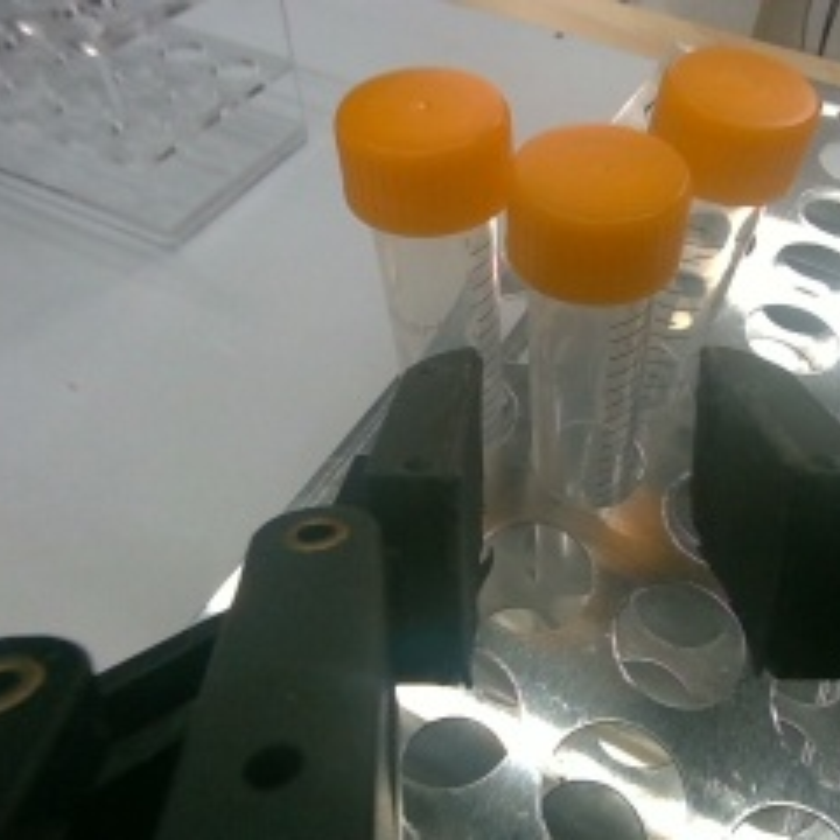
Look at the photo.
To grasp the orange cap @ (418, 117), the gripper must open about 0.02 m.
